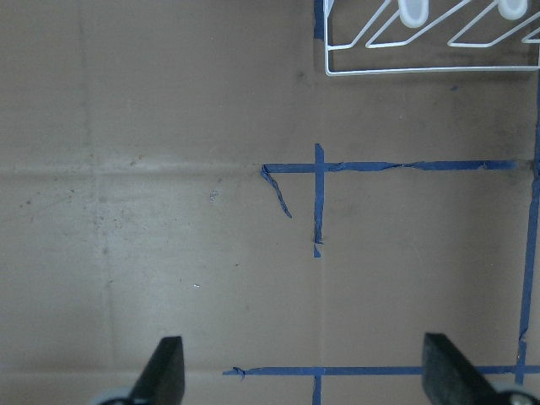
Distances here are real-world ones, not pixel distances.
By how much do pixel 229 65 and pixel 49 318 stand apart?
36.0 cm

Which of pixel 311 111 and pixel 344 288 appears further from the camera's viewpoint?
pixel 344 288

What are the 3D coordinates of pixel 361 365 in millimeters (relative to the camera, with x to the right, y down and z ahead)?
(106, 193, 464)

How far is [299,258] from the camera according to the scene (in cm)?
44.7

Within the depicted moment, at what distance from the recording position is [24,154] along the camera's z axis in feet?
1.428

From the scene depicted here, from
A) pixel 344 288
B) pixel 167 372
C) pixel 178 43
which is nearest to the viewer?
pixel 167 372

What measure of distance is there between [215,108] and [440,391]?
35.8cm

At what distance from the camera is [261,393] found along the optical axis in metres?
0.471

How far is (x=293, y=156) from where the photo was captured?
0.431 metres

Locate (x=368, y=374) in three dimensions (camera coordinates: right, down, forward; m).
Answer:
(0.114, 0.204, 0.465)

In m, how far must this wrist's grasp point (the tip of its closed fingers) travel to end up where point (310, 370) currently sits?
0.339

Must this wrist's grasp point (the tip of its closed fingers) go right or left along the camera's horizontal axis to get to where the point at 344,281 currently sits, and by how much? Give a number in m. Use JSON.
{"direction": "right", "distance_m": 0.072}

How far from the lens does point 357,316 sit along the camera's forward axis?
45.5 centimetres

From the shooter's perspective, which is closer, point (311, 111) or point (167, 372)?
point (167, 372)

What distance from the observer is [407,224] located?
0.439 meters

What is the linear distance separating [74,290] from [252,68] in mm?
325

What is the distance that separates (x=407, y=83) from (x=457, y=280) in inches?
8.99

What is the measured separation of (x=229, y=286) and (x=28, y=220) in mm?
241

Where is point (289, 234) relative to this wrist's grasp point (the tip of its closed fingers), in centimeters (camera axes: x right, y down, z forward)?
(0.9, -2.2, 28.3)

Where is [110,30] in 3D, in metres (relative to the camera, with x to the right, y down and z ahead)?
(-0.172, -0.182, 0.415)

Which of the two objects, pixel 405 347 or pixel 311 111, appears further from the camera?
pixel 405 347

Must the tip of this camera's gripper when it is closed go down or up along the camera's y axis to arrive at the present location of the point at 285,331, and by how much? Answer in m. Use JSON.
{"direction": "down", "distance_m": 0.093}

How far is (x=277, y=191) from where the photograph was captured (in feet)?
1.430

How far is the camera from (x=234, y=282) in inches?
17.80

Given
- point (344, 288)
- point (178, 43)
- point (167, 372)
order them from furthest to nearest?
point (344, 288), point (178, 43), point (167, 372)

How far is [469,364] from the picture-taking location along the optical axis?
0.395 feet

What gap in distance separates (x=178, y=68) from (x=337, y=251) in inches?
10.47
